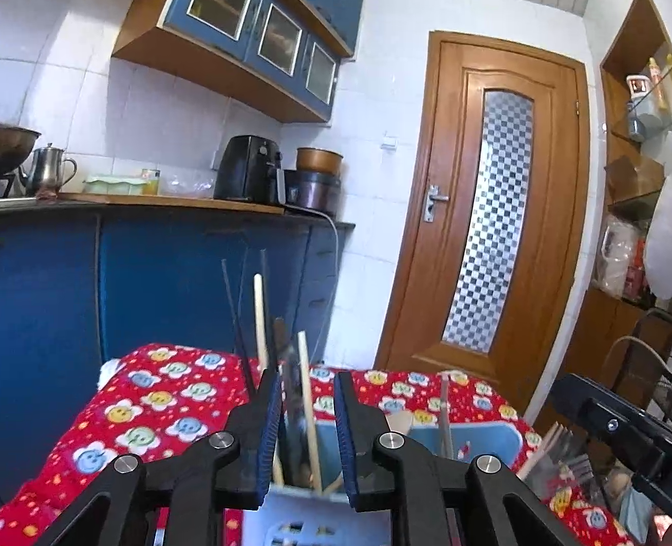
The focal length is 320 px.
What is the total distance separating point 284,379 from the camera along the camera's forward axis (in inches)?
6.47

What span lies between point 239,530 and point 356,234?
148.1cm

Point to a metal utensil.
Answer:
(443, 408)

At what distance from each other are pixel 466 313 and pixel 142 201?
4.528 ft

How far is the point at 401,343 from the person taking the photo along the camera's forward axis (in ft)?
5.071

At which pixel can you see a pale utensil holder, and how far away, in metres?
(312, 535), 0.121 metres

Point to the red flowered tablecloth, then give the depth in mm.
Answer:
[152, 408], 275 mm

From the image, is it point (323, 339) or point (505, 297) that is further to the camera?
point (323, 339)

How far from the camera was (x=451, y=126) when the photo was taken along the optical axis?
135.2 centimetres

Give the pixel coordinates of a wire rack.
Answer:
[668,392]

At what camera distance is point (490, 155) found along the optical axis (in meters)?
1.304

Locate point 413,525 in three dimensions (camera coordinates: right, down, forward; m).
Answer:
(0.017, 0.050, 0.047)

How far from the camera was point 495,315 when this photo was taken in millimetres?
1362

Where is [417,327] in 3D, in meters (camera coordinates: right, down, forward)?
(0.403, 0.265, 1.511)

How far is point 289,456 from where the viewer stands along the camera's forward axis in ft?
0.494

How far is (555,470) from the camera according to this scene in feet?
0.485

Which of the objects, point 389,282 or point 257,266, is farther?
point 389,282

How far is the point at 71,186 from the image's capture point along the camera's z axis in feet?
2.401

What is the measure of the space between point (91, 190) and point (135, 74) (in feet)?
1.571

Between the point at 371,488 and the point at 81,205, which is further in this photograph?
the point at 81,205

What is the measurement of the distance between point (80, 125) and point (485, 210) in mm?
1652
